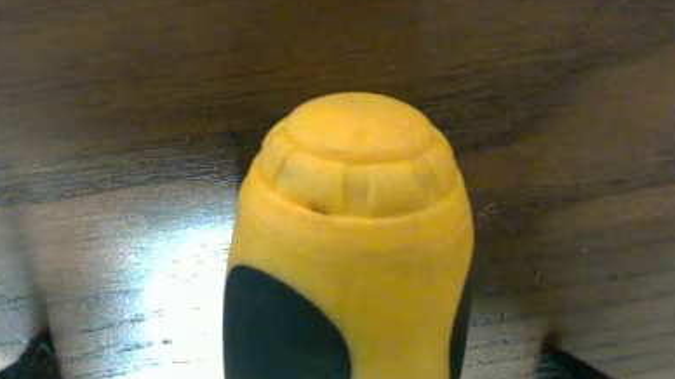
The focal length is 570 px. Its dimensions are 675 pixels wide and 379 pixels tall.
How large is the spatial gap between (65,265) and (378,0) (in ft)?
0.200

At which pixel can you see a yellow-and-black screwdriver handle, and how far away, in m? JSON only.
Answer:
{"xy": [348, 265], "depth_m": 0.055}

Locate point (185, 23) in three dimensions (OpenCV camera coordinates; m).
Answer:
(-0.020, -0.022, 0.072)

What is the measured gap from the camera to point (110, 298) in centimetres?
8.8

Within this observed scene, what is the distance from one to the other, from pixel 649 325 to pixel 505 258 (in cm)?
2.9

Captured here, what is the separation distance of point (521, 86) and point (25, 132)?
6.9 centimetres

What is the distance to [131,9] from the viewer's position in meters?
0.071

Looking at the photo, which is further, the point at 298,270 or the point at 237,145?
the point at 237,145

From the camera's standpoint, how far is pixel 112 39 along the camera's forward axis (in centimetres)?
7.2

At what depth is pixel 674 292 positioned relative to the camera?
0.094 metres

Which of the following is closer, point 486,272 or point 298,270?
point 298,270

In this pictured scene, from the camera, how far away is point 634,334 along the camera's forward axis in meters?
0.097

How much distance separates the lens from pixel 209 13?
0.072 meters

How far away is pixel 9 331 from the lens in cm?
8.9

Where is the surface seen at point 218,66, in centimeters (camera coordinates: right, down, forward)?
(-1.6, -1.6, 7.4)

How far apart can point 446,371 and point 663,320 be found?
2.04 inches

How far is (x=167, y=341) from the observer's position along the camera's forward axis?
0.092 meters
